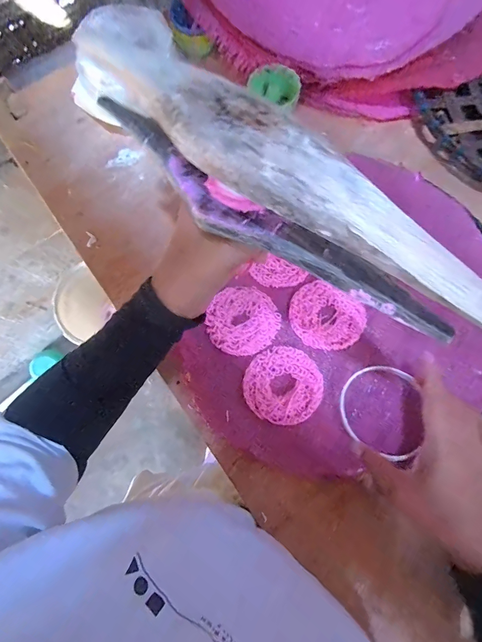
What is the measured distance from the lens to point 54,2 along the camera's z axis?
1.931ft

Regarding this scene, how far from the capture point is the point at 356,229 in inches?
6.68

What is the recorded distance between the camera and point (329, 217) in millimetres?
173

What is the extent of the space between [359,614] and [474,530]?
0.162 m

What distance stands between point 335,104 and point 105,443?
1.215m

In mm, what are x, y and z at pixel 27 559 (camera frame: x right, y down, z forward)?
(-127, 142, 206)

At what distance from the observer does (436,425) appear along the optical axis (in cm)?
28.6

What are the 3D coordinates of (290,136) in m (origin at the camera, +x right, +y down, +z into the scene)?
(0.026, -0.097, 0.182)

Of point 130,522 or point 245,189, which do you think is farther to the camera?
point 130,522

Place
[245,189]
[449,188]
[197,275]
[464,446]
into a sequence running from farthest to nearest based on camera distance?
[449,188]
[464,446]
[197,275]
[245,189]

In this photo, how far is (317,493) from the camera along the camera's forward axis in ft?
1.144

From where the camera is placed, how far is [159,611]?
21.6 cm

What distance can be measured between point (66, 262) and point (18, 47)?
0.492 m

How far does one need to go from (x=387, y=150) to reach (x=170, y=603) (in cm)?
50.8

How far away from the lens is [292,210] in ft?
0.593

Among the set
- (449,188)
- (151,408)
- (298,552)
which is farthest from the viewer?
(151,408)

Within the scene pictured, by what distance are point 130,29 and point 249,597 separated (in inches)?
22.82

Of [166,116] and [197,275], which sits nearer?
[166,116]

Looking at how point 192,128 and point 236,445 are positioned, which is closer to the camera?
point 192,128

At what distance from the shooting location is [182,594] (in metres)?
0.229

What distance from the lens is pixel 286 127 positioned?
0.613 ft

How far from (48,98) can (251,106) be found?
0.408m

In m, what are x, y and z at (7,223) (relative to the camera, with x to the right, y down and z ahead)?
(-0.515, -0.215, 0.762)
